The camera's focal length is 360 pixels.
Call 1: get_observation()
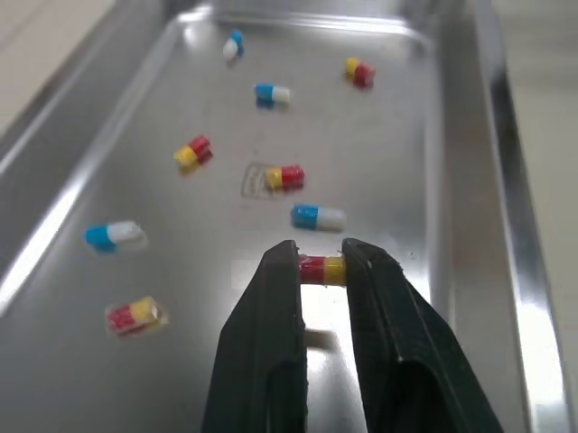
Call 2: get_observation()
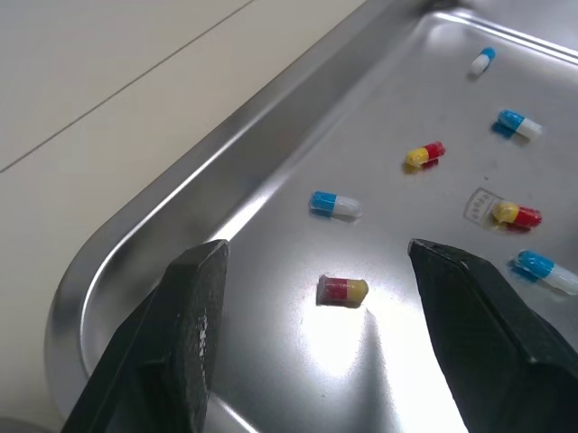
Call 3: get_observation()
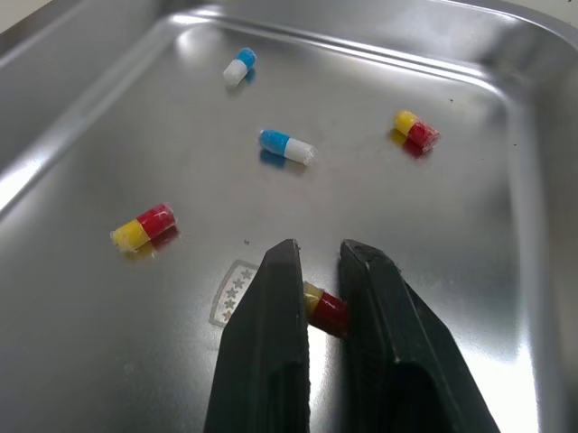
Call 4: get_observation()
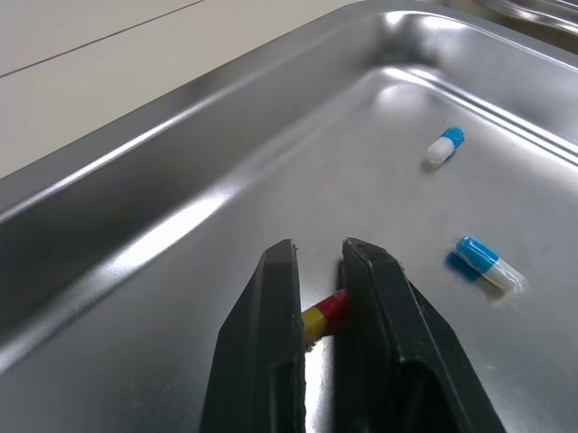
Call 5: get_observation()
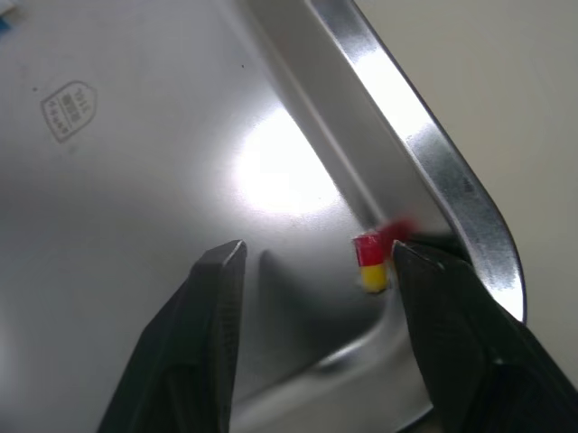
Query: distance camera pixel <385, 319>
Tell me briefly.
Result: The depth is 4.2 in.
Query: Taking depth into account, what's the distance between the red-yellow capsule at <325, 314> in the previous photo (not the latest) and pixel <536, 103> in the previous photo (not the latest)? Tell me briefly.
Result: I'd say 4.9 in.
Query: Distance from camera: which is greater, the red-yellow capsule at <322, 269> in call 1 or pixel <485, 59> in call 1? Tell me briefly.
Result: Pixel <485, 59> in call 1, by depth.
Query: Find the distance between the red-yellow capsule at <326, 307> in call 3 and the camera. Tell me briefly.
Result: Around 3.5 in.
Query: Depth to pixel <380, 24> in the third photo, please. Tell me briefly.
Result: Approximately 6.2 in.
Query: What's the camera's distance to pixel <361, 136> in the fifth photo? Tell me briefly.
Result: 4.0 in or so.
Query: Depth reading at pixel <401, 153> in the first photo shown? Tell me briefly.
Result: Maybe 6.6 in.
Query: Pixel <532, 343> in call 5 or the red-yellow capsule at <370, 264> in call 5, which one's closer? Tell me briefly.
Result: It looks like pixel <532, 343> in call 5 is nearer.
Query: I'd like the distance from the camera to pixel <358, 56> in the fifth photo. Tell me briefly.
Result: Looks like 3.6 in.
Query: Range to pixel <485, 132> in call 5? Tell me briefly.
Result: 4.2 in, roughly.
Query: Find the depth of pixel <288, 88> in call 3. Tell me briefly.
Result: It's roughly 5.9 in from the lens.
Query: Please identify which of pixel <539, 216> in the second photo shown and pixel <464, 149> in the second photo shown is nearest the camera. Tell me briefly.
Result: Pixel <539, 216> in the second photo shown, by the look of it.
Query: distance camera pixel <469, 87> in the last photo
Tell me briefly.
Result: Roughly 4.3 in from the viewpoint.
